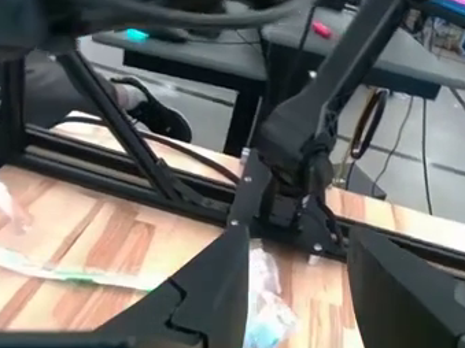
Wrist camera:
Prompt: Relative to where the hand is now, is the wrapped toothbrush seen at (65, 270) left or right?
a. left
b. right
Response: a

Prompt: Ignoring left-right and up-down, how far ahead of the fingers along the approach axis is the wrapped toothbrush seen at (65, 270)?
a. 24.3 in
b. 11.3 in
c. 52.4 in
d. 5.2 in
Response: b

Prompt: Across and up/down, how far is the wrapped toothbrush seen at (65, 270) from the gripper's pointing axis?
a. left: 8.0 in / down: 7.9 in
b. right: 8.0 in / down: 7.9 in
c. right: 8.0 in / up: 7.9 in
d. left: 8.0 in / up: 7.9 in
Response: a

